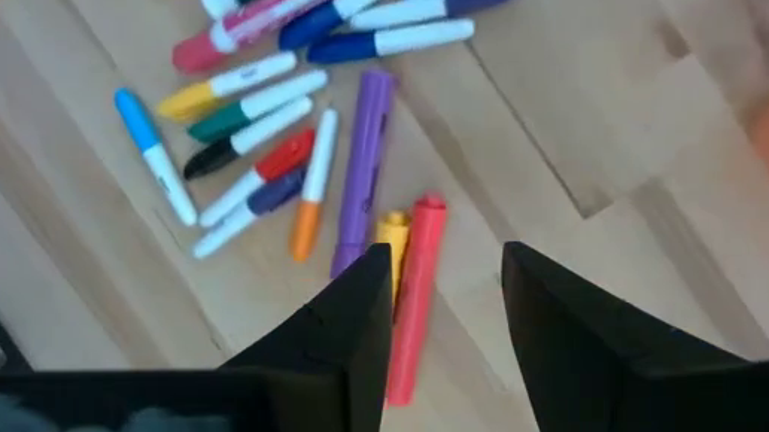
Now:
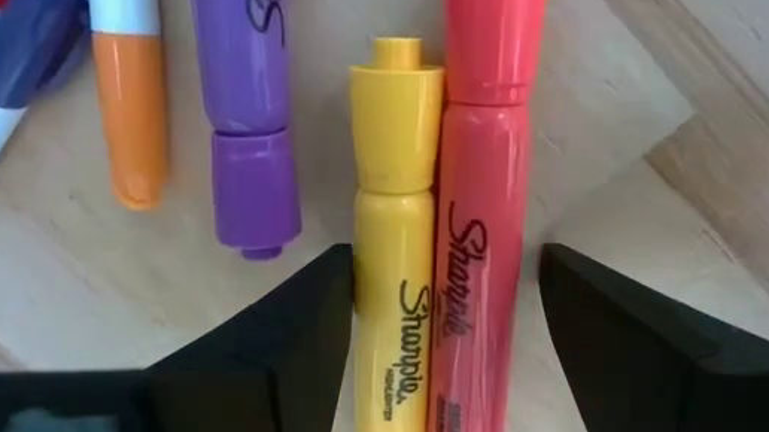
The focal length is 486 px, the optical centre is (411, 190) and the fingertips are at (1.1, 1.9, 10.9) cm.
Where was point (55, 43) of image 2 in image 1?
[283, 197]
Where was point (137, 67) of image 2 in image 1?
[313, 213]
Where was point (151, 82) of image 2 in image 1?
[315, 218]
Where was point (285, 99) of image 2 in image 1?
[367, 234]
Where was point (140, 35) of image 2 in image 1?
[317, 202]
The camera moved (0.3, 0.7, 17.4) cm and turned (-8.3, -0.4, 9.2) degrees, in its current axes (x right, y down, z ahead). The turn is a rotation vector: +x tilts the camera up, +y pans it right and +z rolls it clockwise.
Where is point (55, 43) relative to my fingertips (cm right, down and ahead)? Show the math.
Same point in image 1: (283, 197)
Lens distortion: small
Corrected for the turn = (283, 197) rotated by (8.3, 0.4, -9.2) degrees = (283, 147)
Shift in x = 283 - 55 = 228 px
Pixels from centre = 283 - 411 = -128 px
Depth = (focal length * move right - pixels from centre * move ahead) / shift = (486 * 0.3 - (-128) * 17.4) / 228 = (145.8 - (-2227.2)) / 228 = 2373 / 228 = 10.4 cm
Right of the camera = (x - centre x) * depth / focal length = (55 - 411) * 10.4 / 486 = -7.6 cm
Down from the camera = (y - centre y) * depth / focal length = (43 - 190) * 10.4 / 486 = -3.1 cm
From the fingertips = (right, down, depth) - fingertips = (-7.6, -3.1, 10.4) - (1.1, 1.9, 10.9) = (-8.7, -5.0, -0.5) cm
Between the fingers? no
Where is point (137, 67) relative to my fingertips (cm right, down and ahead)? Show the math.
Same point in image 1: (313, 213)
Lens distortion: small
Corrected for the turn = (313, 213) rotated by (8.3, 0.4, -9.2) degrees = (316, 158)
Shift in x = 316 - 137 = 179 px
Pixels from centre = 316 - 411 = -95 px
Depth = (focal length * move right - pixels from centre * move ahead) / shift = (486 * 0.3 - (-95) * 17.4) / 179 = (145.8 - (-1653)) / 179 = 1798.8 / 179 = 10.0 cm
Right of the camera = (x - centre x) * depth / focal length = (137 - 411) * 10.0 / 486 = -5.6 cm
Down from the camera = (y - centre y) * depth / focal length = (67 - 190) * 10.0 / 486 = -2.5 cm
From the fingertips = (right, down, depth) - fingertips = (-5.6, -2.5, 10.0) - (1.1, 1.9, 10.9) = (-6.7, -4.4, -0.9) cm
Between the fingers? no
